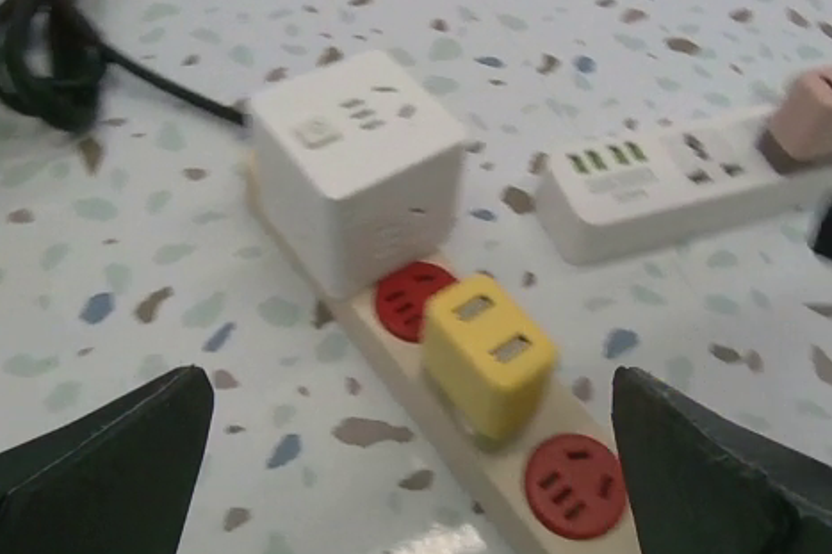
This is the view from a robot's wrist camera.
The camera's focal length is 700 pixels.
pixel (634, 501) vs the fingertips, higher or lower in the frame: lower
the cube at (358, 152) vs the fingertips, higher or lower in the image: higher
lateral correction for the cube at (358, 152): left
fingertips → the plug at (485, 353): 6.6 cm
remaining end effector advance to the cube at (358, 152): 10.5 cm
